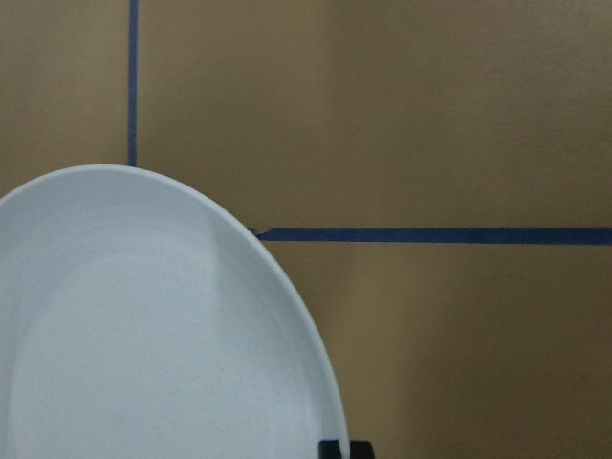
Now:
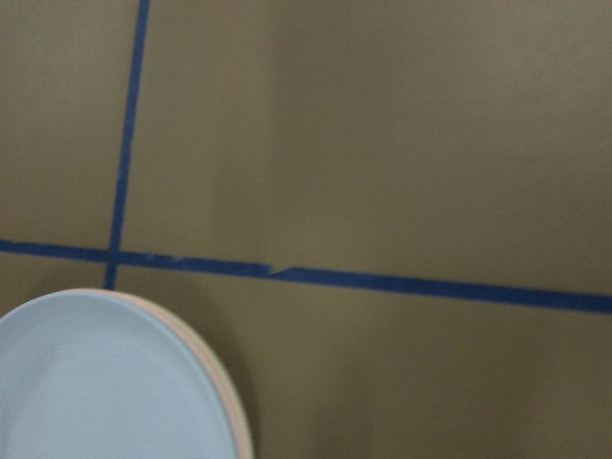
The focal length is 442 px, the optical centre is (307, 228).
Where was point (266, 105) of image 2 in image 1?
[286, 52]
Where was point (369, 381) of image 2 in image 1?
[417, 299]
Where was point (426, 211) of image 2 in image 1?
[454, 125]
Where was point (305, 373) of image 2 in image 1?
[355, 300]
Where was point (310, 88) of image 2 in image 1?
[325, 26]
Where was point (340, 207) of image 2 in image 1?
[369, 136]
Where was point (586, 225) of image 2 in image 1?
out of view
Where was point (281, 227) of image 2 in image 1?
[315, 165]
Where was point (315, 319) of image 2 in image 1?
[358, 248]
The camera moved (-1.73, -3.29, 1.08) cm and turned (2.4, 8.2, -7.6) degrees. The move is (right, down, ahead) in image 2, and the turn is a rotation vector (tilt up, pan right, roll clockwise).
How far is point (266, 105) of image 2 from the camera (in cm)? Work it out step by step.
Match in image 1: (286, 52)
Lens distortion: small
With the camera's turn undone = (286, 52) rotated by (-2.4, -8.2, 7.6) degrees = (245, 66)
Disparity in y = 66 - 105 = -39 px
Pixels from centre = 66 - 228 = -162 px
Depth = (focal length * move down - pixels from centre * move ahead) / disparity = (442 * (-3.29) - (-162) * 1.08) / (-39) = (-1454.18 - (-174.96)) / (-39) = -1279.22 / (-39) = 32.8 cm
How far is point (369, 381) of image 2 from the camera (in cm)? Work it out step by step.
Match in image 1: (417, 299)
Lens distortion: small
With the camera's turn undone = (417, 299) rotated by (-2.4, -8.2, 7.6) degrees = (341, 326)
Disparity in y = 326 - 381 = -55 px
Pixels from centre = 326 - 228 = 98 px
Depth = (focal length * move down - pixels from centre * move ahead) / disparity = (442 * (-3.29) - 98 * 1.08) / (-55) = (-1454.18 - 105.84) / (-55) = -1560.02 / (-55) = 28.4 cm
